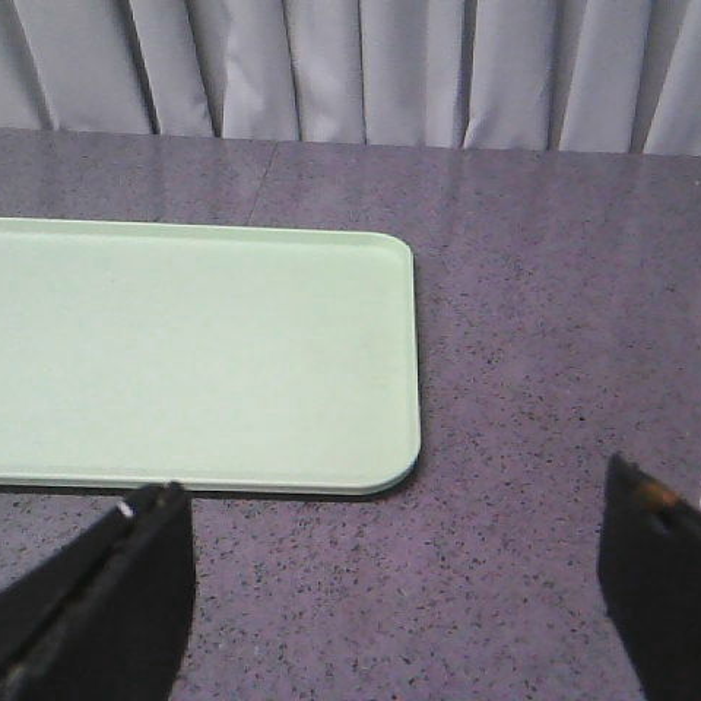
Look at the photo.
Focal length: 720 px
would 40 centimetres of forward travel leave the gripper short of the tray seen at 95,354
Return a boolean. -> False
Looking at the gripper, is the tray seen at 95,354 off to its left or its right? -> I'd say left.
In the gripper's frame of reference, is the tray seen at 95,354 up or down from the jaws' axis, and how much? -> You'd move 9.9 centimetres down.
